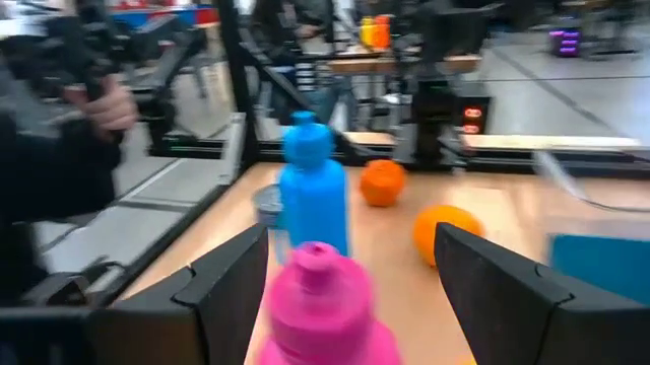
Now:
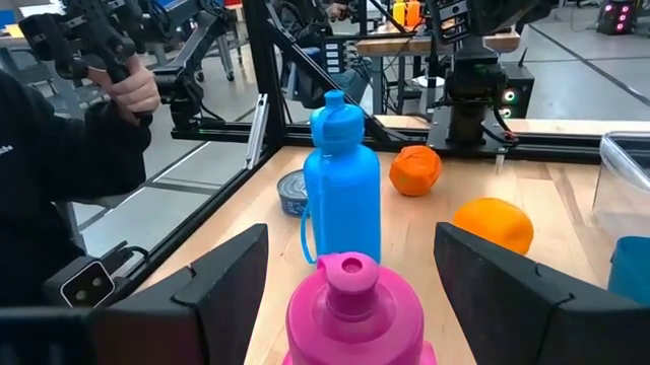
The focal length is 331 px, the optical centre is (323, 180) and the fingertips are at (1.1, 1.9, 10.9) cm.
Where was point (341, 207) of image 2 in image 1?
[314, 216]
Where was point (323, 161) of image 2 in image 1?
[296, 175]
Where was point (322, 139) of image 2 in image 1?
[294, 155]
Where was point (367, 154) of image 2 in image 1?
[336, 168]
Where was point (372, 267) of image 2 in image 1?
[333, 254]
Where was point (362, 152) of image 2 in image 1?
[331, 166]
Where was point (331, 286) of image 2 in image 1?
[300, 268]
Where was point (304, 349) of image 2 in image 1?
[282, 319]
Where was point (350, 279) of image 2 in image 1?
[315, 261]
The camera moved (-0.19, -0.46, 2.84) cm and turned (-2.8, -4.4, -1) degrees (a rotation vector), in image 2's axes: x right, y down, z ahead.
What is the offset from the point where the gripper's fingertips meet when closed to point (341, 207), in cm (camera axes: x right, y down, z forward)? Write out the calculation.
In image 1: (314, 216)
Lens distortion: small
Without the rotation = (314, 216) rotated by (2.8, 4.4, 1) degrees = (339, 200)
Parallax in y = 200 − 207 = -7 px, too small to triangulate
Depth by eye ≈ 29.3 cm
Right of the camera = (x − centre x) × depth / focal length = (341 − 323) × 29.3 / 331 = 1.6 cm
Down from the camera = (y − centre y) × depth / focal length = (207 − 180) × 29.3 / 331 = 2.4 cm
Offset = (right, down, depth) − fingertips = (1.6, 2.4, 29.3) − (1.1, 1.9, 10.9) = (0.5, 0.5, 18.4) cm
Between the fingers? no
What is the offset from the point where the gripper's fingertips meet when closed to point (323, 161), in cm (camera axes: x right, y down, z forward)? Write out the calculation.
In image 1: (296, 175)
Lens distortion: small
Without the rotation = (296, 175) rotated by (2.8, 4.4, 1) degrees = (322, 159)
Parallax in y = 159 − 161 = -2 px, too small to triangulate
Depth by eye ≈ 29.0 cm
Right of the camera = (x − centre x) × depth / focal length = (323 − 323) × 29.0 / 331 = 0.0 cm
Down from the camera = (y − centre y) × depth / focal length = (161 − 180) × 29.0 / 331 = -1.7 cm
Offset = (right, down, depth) − fingertips = (0.0, -1.7, 29.0) − (1.1, 1.9, 10.9) = (-1.1, -3.6, 18.1) cm
Between the fingers? no
